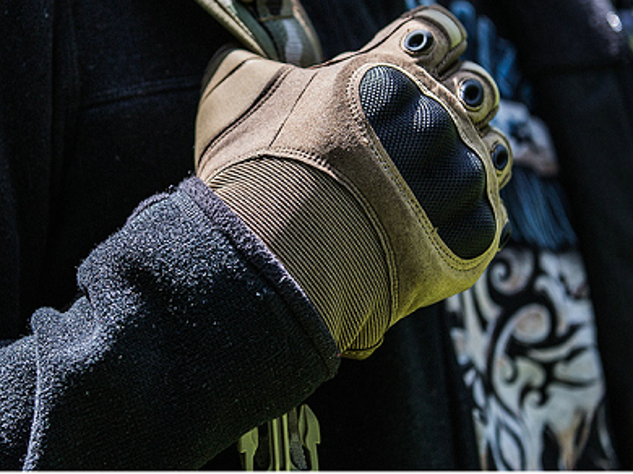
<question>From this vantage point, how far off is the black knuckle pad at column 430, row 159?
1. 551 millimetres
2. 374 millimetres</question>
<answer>1</answer>
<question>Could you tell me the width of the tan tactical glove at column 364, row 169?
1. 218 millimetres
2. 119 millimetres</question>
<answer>2</answer>
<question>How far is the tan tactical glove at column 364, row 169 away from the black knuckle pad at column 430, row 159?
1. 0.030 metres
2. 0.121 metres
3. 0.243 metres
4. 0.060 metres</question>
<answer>1</answer>
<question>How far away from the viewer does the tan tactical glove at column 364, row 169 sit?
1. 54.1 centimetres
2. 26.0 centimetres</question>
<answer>1</answer>
